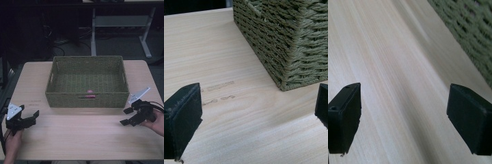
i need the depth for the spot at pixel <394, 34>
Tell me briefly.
It's 7.9 inches away.
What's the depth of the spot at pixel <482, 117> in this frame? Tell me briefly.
Approximately 2.9 inches.
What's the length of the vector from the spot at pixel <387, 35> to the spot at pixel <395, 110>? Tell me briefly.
They're about 4.0 inches apart.
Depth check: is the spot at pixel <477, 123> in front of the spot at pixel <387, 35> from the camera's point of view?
yes
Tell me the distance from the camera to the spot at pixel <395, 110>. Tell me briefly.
6.7 inches, roughly.
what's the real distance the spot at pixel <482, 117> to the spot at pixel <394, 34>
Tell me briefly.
They're about 6.4 inches apart.
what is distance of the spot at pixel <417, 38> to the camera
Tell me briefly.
It's roughly 7.8 inches from the lens.
